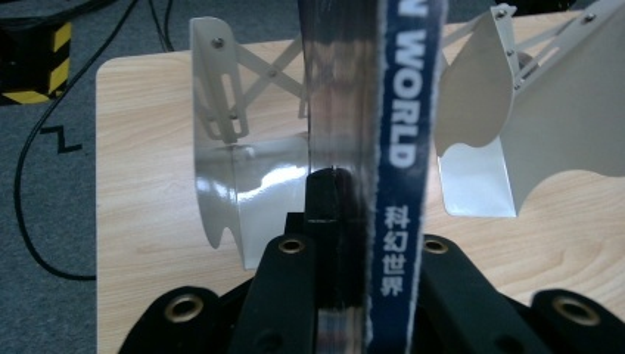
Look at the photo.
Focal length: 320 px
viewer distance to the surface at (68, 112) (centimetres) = 102.3
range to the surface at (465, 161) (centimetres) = 37.9
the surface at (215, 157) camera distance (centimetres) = 23.6
